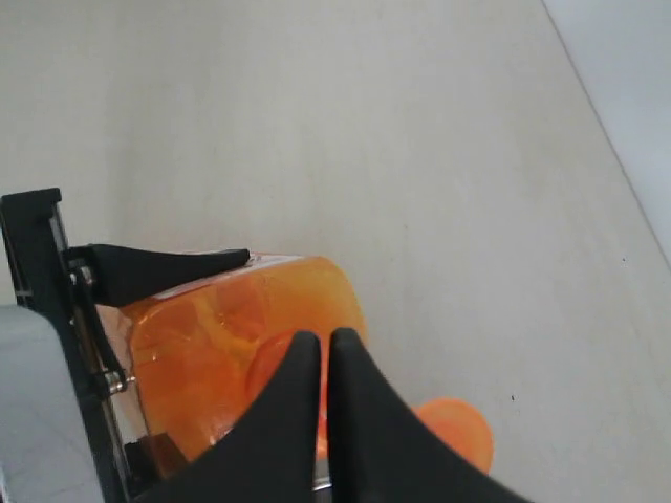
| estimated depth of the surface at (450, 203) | 18.1 inches |
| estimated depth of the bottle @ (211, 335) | 7.2 inches |
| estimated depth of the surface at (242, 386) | 7.1 inches |
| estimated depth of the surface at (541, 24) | 23.0 inches |
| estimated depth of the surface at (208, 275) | 8.3 inches |
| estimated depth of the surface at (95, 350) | 7.3 inches |
